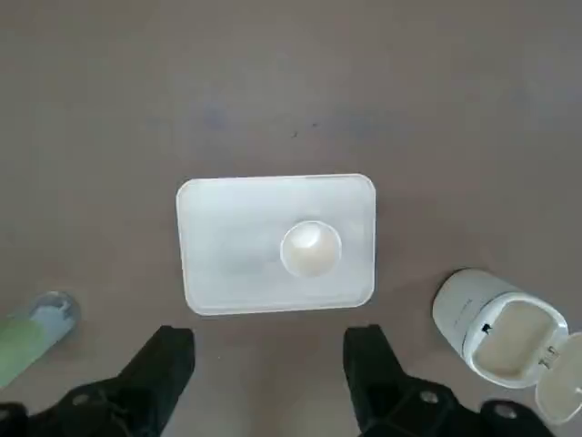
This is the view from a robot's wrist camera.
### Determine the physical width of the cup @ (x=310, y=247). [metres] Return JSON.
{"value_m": 0.096}

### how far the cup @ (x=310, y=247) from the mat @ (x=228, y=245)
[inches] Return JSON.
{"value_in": 5.1}

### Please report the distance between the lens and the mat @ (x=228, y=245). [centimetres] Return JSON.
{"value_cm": 55.2}

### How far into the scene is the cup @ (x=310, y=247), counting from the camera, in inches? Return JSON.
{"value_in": 22.0}

